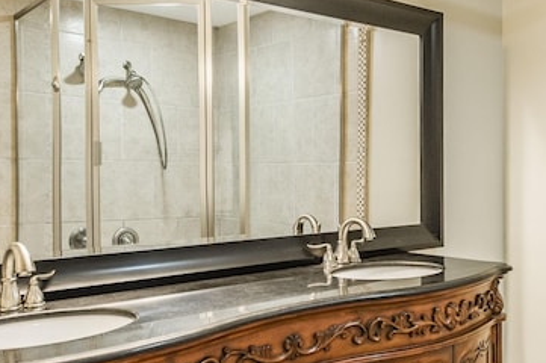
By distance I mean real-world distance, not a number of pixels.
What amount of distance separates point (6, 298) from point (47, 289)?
0.15 meters

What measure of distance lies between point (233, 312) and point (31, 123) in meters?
0.72

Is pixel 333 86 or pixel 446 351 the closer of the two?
pixel 446 351

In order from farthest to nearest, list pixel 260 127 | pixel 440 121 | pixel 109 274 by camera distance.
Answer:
pixel 440 121 → pixel 260 127 → pixel 109 274

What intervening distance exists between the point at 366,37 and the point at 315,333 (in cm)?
125

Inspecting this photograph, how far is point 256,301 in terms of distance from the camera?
150 centimetres

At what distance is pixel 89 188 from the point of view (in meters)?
1.70

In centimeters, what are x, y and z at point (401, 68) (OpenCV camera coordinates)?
(52, -46, 239)

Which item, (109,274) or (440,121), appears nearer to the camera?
(109,274)

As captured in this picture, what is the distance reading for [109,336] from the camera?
1199 millimetres

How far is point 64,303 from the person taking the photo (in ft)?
5.13

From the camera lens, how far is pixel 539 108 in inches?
104

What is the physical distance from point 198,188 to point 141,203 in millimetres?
186

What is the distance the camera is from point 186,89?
1.86 m

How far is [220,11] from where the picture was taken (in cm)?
191

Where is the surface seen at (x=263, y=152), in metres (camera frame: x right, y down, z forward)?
(-0.03, -0.10, 2.02)

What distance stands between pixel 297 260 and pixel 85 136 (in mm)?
802

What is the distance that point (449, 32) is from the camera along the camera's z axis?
255 centimetres

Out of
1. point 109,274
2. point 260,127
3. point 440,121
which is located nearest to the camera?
point 109,274

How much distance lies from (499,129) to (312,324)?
171cm

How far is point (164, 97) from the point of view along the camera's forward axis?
71.7 inches

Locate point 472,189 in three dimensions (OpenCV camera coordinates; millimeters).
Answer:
(901, 37, 2634)
